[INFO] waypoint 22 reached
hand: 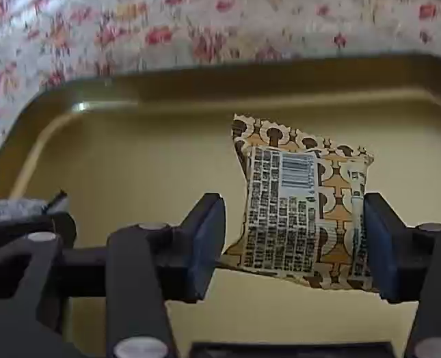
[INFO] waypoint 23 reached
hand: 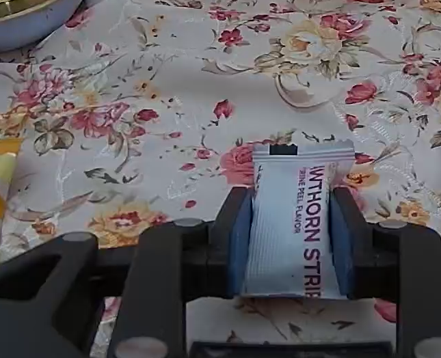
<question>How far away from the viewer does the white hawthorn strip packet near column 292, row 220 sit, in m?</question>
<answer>Close to 0.130 m.</answer>
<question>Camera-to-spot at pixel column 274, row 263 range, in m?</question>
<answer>0.125 m or so.</answer>
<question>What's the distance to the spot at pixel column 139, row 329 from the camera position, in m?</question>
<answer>Estimated at 0.066 m.</answer>
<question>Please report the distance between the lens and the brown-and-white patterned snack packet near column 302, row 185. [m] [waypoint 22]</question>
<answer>The depth is 0.137 m.</answer>
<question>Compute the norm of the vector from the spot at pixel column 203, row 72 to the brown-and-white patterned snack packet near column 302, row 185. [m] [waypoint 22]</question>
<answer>Close to 0.219 m.</answer>
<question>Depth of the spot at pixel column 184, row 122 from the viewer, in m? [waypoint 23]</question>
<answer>The camera is 0.215 m from the spot at pixel column 184, row 122.</answer>
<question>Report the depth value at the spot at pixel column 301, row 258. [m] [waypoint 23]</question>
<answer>That's 0.124 m.</answer>
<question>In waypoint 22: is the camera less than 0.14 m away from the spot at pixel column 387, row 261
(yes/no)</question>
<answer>yes</answer>
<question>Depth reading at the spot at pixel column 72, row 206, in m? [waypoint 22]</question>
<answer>The spot at pixel column 72, row 206 sits about 0.338 m away.</answer>
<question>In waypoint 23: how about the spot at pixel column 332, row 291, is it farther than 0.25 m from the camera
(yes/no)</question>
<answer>no</answer>
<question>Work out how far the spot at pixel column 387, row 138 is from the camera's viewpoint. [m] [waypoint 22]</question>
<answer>Close to 0.289 m.</answer>
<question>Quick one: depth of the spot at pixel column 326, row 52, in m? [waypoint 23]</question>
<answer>Around 0.240 m.</answer>
